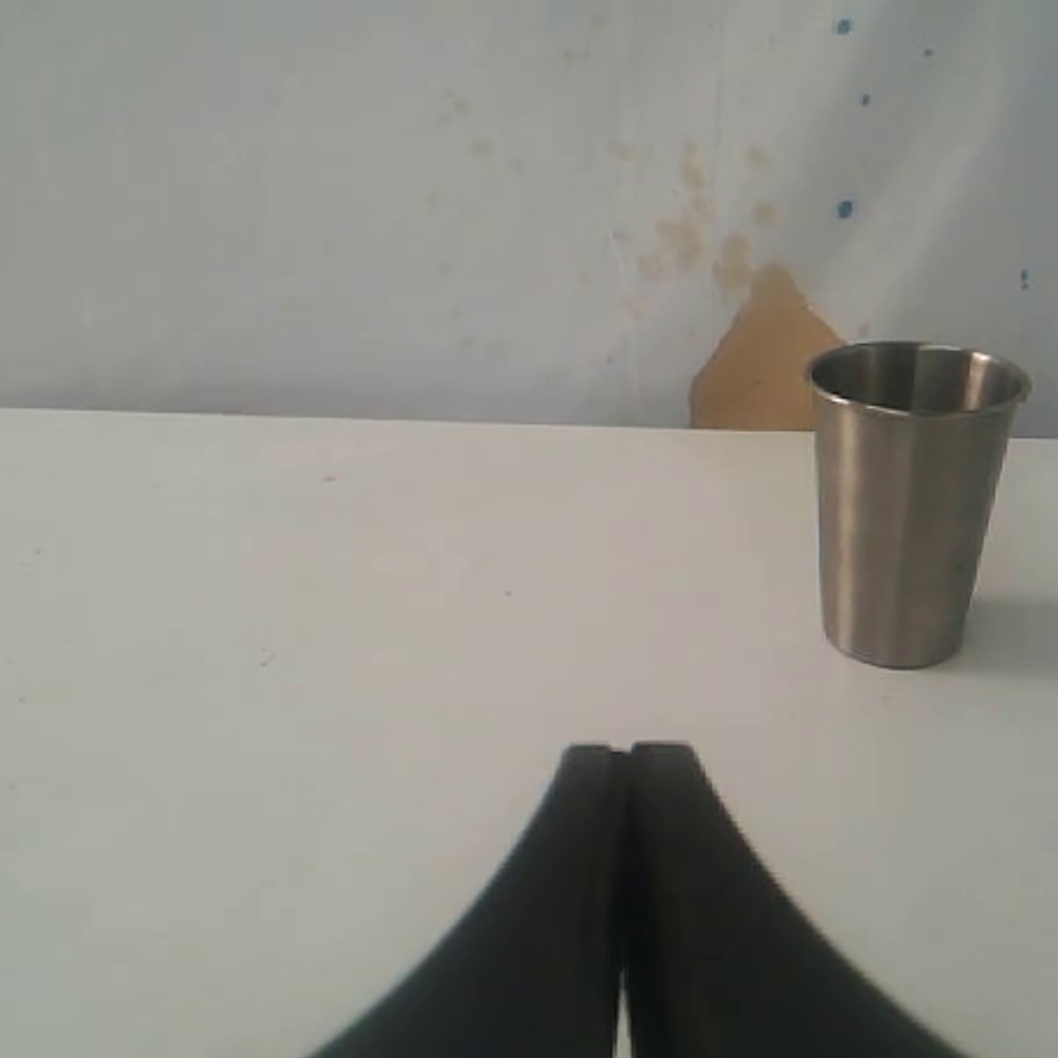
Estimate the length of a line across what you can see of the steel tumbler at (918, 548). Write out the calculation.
Physical size ≈ 13.8 cm
Edge pixels: (918, 344), (918, 667)
Size in the image = 667 − 344 = 323 px
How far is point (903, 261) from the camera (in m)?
0.70
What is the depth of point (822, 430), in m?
0.45
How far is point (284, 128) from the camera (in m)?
0.69
